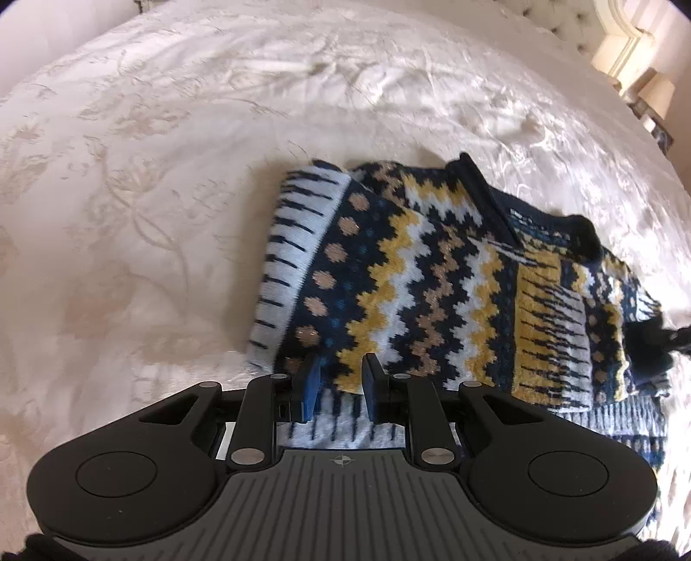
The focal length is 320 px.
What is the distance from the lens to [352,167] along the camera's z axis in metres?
0.239

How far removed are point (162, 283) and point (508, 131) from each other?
1.419ft

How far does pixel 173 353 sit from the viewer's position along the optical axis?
154 millimetres

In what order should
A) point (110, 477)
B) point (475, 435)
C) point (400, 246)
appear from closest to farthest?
point (110, 477) < point (475, 435) < point (400, 246)

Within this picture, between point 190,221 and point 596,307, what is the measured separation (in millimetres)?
334

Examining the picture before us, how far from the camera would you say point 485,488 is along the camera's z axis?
48mm

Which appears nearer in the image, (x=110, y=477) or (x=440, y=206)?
(x=110, y=477)

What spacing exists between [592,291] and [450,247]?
164 mm

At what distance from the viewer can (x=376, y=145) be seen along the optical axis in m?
0.261

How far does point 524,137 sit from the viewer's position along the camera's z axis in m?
0.355

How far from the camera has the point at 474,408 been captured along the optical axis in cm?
7.9

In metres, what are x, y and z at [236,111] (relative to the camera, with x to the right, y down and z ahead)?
(-0.095, -0.160, 0.249)

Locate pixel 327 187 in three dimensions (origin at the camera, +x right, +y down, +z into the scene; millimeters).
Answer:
(-9, -66, 204)

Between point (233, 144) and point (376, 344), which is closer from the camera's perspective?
point (376, 344)

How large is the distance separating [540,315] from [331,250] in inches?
6.35

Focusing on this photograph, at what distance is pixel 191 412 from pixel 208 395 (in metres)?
0.011

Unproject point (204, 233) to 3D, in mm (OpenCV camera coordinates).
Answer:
(-87, -35, 190)

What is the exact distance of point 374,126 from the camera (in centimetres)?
27.6

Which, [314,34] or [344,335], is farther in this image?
[314,34]

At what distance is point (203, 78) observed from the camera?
269mm

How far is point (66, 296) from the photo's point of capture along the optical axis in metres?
0.147

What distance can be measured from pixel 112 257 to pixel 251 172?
0.379ft

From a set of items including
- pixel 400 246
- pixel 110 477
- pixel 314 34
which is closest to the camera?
pixel 110 477
